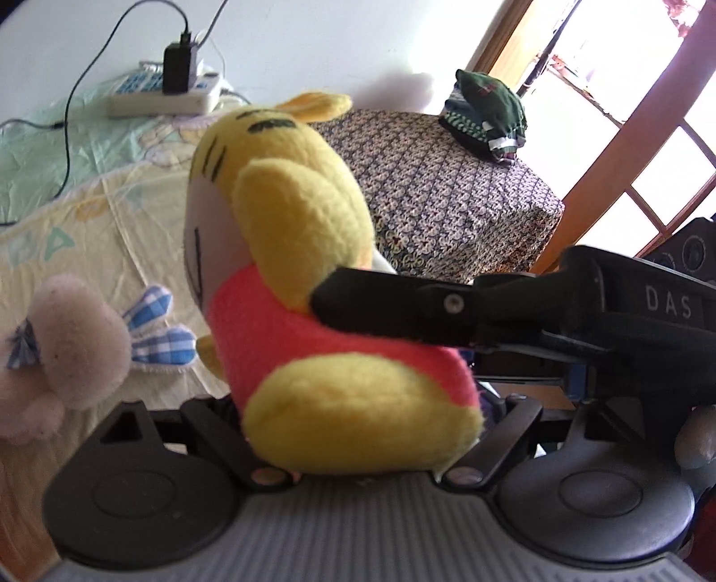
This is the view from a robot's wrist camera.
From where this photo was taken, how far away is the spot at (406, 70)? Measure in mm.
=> 802 mm
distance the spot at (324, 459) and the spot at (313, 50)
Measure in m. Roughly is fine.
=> 0.79 m
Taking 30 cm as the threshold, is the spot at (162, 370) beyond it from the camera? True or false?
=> false
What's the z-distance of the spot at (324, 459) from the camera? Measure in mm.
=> 62 mm
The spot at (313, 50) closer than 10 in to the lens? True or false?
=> false
